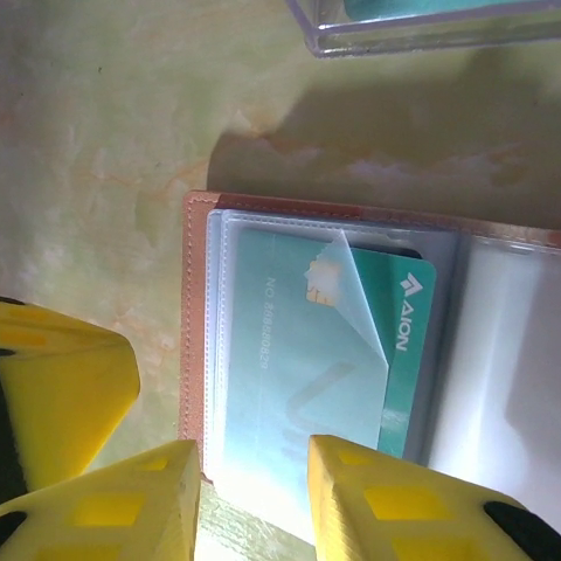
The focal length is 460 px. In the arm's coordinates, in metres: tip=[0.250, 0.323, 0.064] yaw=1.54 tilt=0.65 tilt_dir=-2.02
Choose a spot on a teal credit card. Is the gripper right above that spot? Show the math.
Teal credit card: pixel (326, 333)
Spot straight below the gripper: (329, 395)
Offset right in the picture ≈ -0.002 m
Offset up in the picture ≈ 0.017 m
Picture right, in the arm's axes = (cos(yaw), sin(yaw)) = (cos(1.54), sin(1.54)) = (0.031, 1.000)
Picture up, in the arm's axes = (-sin(yaw), cos(yaw)) = (-1.000, 0.031)
Move = offset right × picture right + offset up × picture up = -0.002 × (0.031, 1.000) + 0.017 × (-1.000, 0.031) = (-0.017, -0.001) m
New position = tip + move = (0.250, 0.323) + (-0.017, -0.001) = (0.233, 0.322) m
Length of the move = √((-0.017)² + (-0.001)²) = 0.017 m
Lined up (within 0.02 m)? 0.017 < 0.02, so yes
